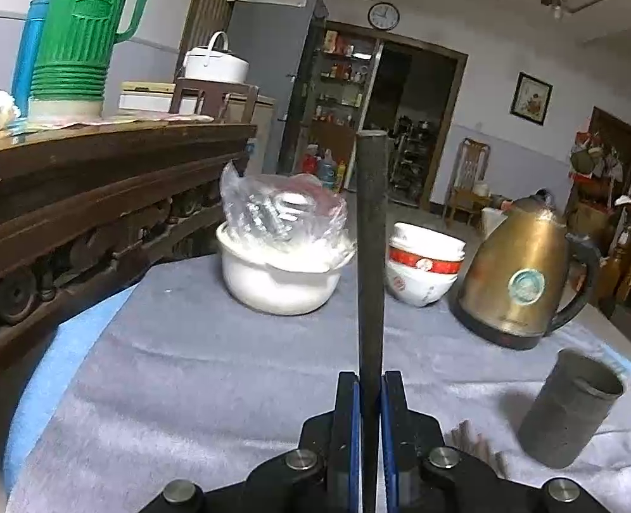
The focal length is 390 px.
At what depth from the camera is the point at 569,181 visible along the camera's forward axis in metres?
4.246

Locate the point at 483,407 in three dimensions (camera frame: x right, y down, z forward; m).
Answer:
(0.181, 0.165, 0.375)

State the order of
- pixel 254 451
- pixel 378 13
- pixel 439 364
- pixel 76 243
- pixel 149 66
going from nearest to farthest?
pixel 254 451, pixel 76 243, pixel 439 364, pixel 149 66, pixel 378 13

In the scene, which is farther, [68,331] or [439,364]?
[439,364]

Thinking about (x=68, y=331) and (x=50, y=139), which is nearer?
(x=50, y=139)

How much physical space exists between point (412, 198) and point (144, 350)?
15.731 ft

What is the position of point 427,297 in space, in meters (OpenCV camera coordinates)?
(0.168, 0.060, 0.566)

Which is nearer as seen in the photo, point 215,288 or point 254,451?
point 254,451

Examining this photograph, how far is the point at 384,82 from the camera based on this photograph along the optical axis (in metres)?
4.582

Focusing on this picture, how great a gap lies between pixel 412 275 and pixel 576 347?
33.3 centimetres

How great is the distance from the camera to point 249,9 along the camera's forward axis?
8.243 ft

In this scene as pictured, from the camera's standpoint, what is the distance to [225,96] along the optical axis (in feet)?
4.910

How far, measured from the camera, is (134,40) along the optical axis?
64.97 inches

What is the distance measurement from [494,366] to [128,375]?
1.432 ft

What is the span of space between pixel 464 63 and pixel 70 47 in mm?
4654

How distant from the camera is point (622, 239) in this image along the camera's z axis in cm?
251.9

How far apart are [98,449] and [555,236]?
592 mm

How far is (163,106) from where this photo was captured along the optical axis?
1.535 meters

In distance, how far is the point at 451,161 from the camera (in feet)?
14.613

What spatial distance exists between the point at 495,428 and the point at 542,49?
5100mm

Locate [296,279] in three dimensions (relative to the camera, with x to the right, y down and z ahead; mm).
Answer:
(-23, 27, 456)

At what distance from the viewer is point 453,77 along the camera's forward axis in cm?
414.7

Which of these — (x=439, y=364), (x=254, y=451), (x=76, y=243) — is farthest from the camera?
(x=439, y=364)
